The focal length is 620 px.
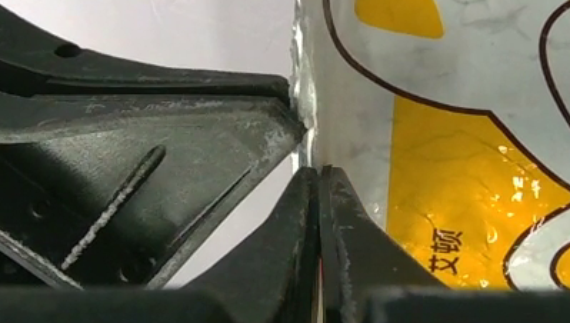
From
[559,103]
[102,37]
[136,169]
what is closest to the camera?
[559,103]

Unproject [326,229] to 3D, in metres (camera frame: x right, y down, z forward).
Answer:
(0.007, 0.011, 0.103)

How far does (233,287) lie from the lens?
0.08 metres

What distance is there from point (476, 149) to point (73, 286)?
11.4 centimetres

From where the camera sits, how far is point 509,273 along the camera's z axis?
171 millimetres

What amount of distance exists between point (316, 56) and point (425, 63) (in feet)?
0.09

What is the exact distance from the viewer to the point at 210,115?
0.482 feet

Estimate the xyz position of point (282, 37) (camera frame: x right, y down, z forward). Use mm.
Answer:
(-2, -125, 615)

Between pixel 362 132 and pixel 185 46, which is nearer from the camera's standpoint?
pixel 362 132

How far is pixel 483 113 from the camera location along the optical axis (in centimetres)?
14.9

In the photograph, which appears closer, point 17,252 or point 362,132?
point 362,132

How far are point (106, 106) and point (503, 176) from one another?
0.338 ft

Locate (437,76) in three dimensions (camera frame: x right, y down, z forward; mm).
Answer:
(36, -20, 143)

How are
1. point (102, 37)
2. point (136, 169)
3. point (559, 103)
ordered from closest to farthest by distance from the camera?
1. point (559, 103)
2. point (136, 169)
3. point (102, 37)

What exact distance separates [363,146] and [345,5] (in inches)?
1.45

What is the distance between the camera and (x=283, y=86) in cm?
15.1

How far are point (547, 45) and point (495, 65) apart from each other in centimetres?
1.3

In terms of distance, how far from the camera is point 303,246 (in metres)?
0.10

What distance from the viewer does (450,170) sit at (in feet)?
0.52

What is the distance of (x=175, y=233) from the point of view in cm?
17.3

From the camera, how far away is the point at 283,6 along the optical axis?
0.60 m

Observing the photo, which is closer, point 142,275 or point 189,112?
point 189,112

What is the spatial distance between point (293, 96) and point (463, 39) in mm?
42
